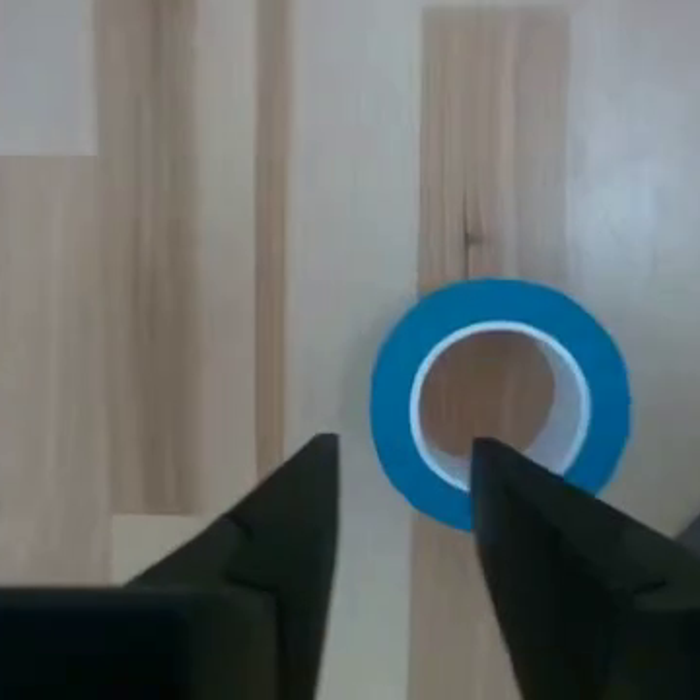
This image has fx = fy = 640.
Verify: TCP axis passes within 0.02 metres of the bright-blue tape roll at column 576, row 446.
Nope

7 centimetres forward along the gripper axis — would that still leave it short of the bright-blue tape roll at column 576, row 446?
Nope

